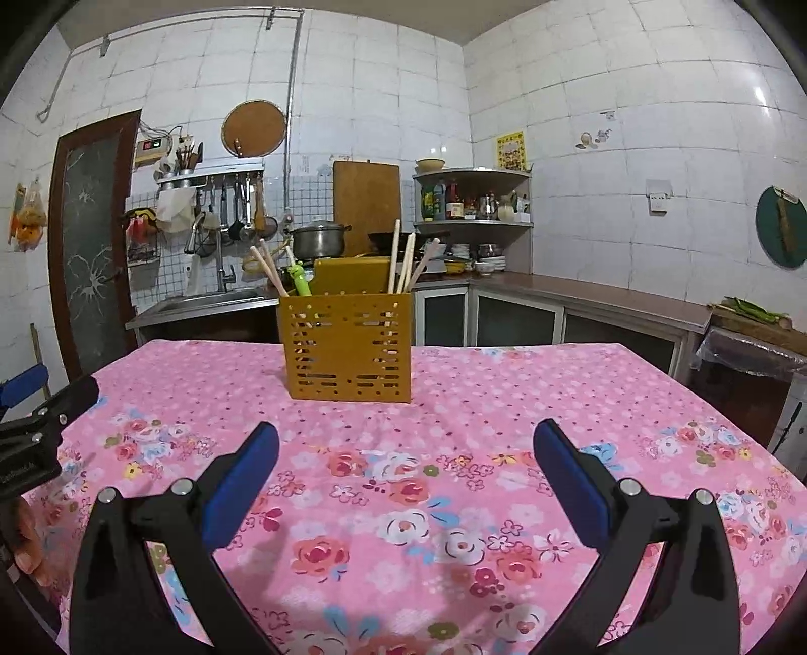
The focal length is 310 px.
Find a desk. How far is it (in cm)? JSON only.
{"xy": [505, 403], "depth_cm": 34.9}
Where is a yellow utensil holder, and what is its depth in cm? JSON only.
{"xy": [348, 348], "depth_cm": 35.2}
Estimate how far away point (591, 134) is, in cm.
121.3
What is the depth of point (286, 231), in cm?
126.0
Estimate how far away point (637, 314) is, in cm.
78.6
